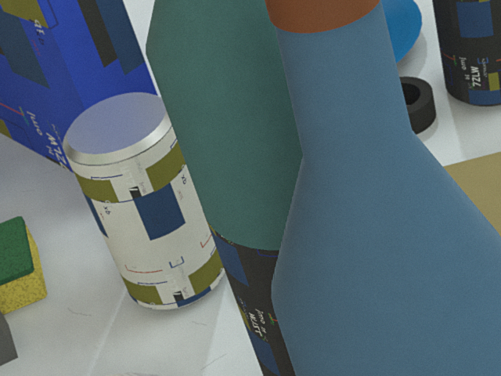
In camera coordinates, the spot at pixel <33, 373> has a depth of 0.589 metres.
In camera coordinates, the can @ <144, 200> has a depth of 0.545 metres.
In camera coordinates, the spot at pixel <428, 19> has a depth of 0.792 metres.
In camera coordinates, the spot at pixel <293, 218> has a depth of 0.293 metres.
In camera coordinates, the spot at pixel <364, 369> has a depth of 0.288 metres.
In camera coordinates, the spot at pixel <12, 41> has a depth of 0.678 metres.
